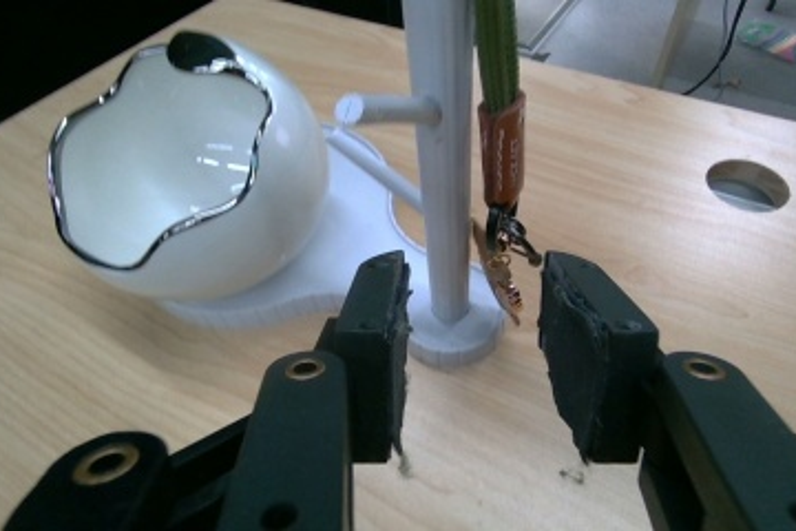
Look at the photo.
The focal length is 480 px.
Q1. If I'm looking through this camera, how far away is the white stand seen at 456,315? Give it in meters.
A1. It's about 0.241 meters away.

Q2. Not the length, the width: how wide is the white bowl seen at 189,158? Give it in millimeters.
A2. It's about 121 millimeters across.

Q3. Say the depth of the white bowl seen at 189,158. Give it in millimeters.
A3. Close to 277 millimeters.

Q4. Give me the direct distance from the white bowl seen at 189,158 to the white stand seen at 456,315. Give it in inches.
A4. roughly 7.1 inches

